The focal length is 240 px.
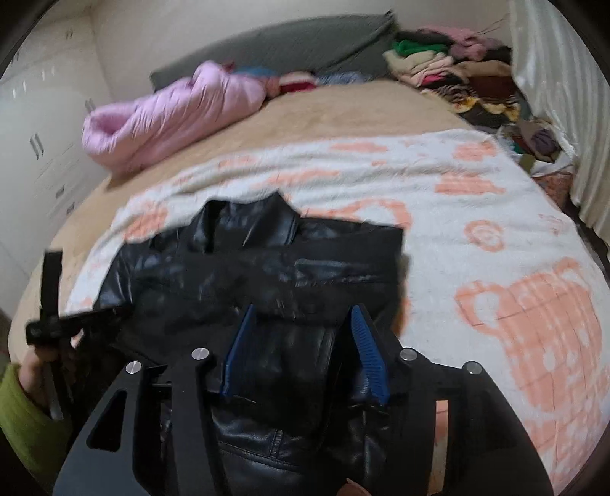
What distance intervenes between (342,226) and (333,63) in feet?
5.740

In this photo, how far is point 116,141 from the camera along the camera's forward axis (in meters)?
0.643

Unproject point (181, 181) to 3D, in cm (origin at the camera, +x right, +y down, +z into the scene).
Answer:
(-30.4, -17.2, 51.2)

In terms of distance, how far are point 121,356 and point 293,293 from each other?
0.234 m

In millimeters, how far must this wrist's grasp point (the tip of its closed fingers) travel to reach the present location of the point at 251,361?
75

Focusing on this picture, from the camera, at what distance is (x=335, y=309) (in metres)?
0.189

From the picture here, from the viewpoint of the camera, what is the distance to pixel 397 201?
0.326 meters

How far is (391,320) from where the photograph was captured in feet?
0.607

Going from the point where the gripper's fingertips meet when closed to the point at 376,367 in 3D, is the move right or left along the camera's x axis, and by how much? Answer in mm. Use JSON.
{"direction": "right", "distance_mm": 26}

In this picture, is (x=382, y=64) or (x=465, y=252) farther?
(x=382, y=64)

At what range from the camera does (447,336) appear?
180 millimetres

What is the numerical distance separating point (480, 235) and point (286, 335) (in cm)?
27.9

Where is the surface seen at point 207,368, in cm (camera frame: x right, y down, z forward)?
(-3.5, 4.3, 7.2)

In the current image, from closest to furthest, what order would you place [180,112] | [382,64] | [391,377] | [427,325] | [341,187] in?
[391,377]
[427,325]
[341,187]
[180,112]
[382,64]

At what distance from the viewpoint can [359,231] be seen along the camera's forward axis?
27.1cm

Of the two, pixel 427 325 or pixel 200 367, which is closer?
pixel 200 367

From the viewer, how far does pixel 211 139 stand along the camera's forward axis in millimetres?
829

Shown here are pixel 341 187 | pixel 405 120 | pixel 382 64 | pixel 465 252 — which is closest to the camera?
pixel 465 252

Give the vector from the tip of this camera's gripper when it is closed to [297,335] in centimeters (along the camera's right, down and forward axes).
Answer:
(-0.6, 3.0, 4.6)

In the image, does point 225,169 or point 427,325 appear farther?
point 225,169

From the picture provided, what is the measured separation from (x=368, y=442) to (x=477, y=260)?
23.2 centimetres

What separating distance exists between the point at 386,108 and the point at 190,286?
2.846 feet

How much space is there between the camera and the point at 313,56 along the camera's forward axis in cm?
131.9

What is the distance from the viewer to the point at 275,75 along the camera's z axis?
3.787ft

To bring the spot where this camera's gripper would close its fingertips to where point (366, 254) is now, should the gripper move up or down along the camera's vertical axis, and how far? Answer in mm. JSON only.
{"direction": "up", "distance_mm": 32}

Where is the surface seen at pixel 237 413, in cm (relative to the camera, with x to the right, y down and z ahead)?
(-5.8, 14.4, 16.4)

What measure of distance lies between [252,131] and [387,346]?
838mm
